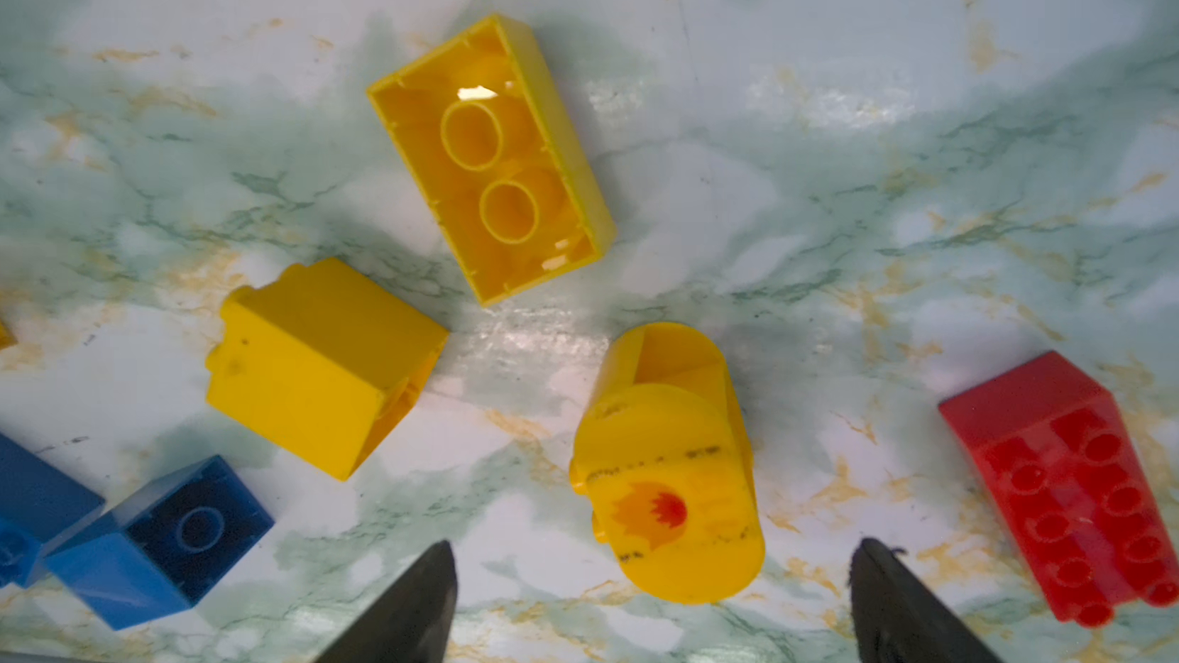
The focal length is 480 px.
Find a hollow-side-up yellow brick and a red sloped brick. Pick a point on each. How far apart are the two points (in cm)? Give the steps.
Hollow-side-up yellow brick: pixel (493, 153), depth ≈ 10.1 cm
Red sloped brick: pixel (1068, 485), depth ≈ 11.8 cm
Gap across the image ≈ 15.5 cm
Depth gap = 11.8 − 10.1 = 1.7 cm
Distance = √(gap across the image² + depth gap²) = √(15.5² + 1.7²) = 15.6 cm
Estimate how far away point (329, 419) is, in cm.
11.5
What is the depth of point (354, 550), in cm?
17.8
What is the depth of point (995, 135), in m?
0.11
